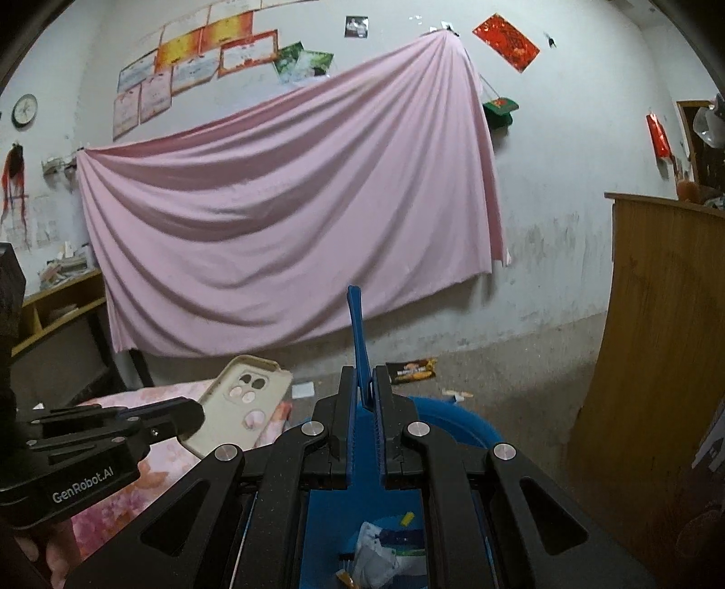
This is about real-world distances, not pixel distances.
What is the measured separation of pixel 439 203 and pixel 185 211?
0.993m

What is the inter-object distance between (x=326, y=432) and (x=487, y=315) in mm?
1283

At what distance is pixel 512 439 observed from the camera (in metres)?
0.705

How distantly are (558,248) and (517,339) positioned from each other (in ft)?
1.688

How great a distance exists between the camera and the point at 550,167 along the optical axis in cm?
100.4

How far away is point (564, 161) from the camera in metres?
0.994

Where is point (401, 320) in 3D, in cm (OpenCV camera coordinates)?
(17.7, 7.8, 118.4)

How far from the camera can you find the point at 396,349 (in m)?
1.224

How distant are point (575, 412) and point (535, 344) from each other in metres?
0.506

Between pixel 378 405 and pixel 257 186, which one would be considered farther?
pixel 257 186

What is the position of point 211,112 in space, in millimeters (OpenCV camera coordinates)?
(-625, -801, 846)

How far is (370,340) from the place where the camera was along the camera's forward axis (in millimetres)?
1200

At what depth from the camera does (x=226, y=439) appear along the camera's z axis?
0.128m

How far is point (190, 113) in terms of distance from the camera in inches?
32.77

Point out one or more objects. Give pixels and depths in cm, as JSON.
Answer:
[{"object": "blue dustpan", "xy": [335, 512], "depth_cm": 33.7}]

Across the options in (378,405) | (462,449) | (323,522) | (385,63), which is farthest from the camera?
(385,63)

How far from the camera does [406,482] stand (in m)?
0.064

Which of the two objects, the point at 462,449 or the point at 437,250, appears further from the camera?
the point at 437,250
